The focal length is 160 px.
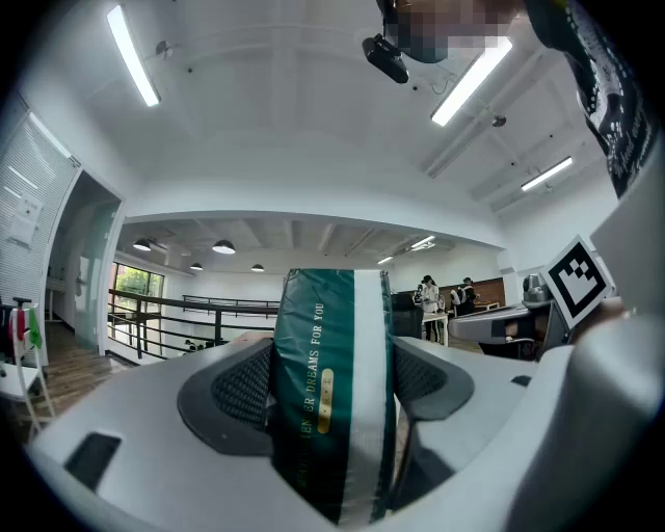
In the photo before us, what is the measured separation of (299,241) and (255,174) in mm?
4653

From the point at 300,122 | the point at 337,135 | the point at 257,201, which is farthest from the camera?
the point at 337,135

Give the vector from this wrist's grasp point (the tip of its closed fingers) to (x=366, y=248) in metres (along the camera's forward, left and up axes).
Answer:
(6.737, -1.558, 0.696)

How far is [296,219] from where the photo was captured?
2019 mm

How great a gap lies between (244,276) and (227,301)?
1.39 metres

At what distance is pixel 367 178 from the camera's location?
7.452ft

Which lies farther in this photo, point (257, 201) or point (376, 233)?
point (376, 233)

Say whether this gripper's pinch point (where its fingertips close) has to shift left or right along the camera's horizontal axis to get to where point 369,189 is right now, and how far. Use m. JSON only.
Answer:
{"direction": "right", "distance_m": 0.573}

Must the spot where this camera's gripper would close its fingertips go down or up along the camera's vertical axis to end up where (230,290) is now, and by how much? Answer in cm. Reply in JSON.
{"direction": "down", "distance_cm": 116.6}

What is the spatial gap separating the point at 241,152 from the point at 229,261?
580.9cm

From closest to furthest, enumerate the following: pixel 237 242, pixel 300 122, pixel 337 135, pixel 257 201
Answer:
pixel 257 201, pixel 300 122, pixel 337 135, pixel 237 242

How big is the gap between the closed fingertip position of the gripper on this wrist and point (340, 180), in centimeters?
240.8

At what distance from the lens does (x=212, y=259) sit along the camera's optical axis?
20.599 ft

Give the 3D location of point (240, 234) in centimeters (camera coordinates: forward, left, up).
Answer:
(547.2, 345.9, 111.0)

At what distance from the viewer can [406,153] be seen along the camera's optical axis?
8.400 ft

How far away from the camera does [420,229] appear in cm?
222.0

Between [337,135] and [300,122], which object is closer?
[300,122]

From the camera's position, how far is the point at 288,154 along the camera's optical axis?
2.11 meters

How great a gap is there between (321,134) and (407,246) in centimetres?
503.8

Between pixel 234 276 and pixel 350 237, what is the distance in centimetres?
541.3

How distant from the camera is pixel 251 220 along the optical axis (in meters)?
4.70

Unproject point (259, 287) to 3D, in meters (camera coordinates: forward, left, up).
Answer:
(6.658, 3.228, -1.085)

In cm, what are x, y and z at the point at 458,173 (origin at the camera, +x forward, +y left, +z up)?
(248.9, -269.3, 190.8)

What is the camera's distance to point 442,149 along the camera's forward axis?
7.171 feet

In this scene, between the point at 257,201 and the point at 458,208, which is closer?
the point at 257,201

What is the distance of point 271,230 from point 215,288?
153.75 inches

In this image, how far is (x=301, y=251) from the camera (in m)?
7.48
